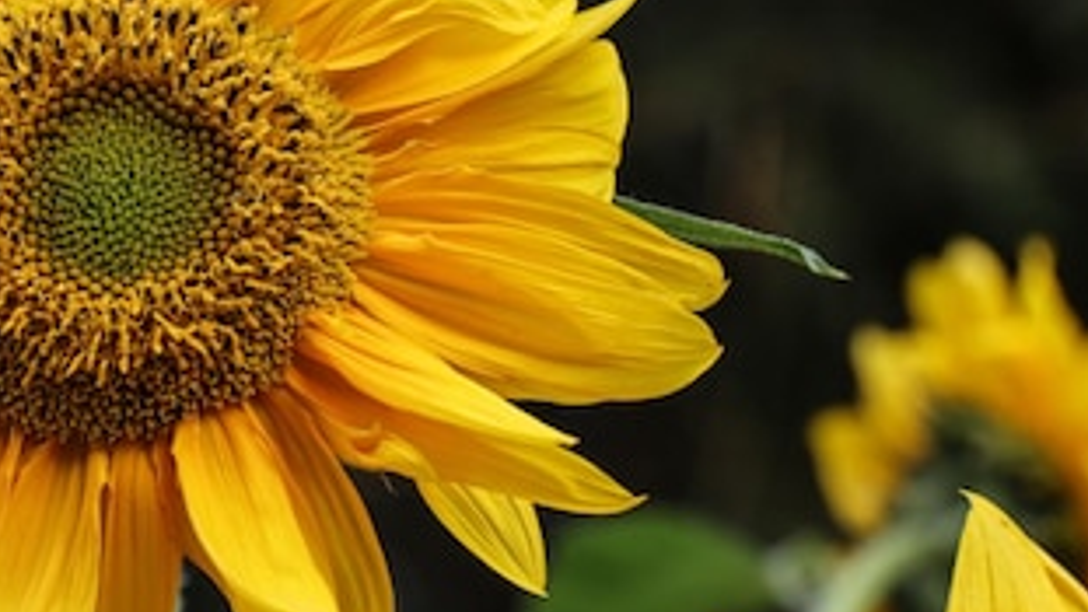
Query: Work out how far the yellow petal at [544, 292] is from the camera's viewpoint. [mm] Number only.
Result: 530
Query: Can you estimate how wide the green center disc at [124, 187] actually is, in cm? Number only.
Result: 2.7
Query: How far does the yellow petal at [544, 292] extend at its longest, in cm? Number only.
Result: 4.5
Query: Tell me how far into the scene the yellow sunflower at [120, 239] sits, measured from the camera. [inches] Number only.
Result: 22.0
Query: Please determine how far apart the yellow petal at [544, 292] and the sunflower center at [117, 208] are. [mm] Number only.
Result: 64
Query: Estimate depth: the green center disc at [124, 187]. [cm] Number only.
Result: 56.5
